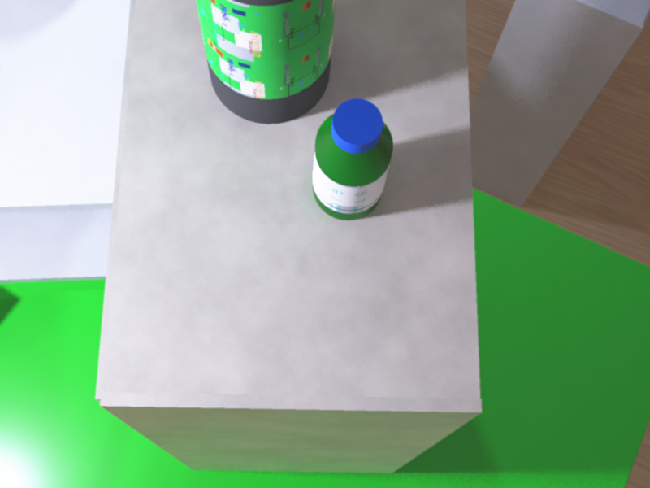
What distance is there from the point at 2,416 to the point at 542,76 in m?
1.105

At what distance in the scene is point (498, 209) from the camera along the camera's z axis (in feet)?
4.168

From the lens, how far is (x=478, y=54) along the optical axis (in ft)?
7.764

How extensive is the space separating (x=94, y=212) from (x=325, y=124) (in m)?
0.725

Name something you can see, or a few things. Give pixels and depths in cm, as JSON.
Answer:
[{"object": "bottle", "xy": [351, 160], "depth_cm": 56.3}]

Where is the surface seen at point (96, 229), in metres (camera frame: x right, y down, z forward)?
(-0.303, -0.019, 1.227)

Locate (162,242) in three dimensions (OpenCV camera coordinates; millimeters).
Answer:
(-112, -1, 637)

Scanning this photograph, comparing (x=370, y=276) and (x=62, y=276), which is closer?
(x=370, y=276)

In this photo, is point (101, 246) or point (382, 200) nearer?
point (382, 200)

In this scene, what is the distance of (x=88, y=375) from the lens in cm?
118.4

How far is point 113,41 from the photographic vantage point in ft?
3.318

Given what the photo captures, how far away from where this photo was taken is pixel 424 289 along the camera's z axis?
633 mm

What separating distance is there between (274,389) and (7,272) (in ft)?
2.329

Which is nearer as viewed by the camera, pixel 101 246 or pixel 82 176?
pixel 82 176

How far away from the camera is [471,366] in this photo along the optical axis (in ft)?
2.026

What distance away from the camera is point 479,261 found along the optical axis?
49.09 inches

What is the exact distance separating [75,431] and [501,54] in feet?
3.340

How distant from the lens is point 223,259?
24.98 inches
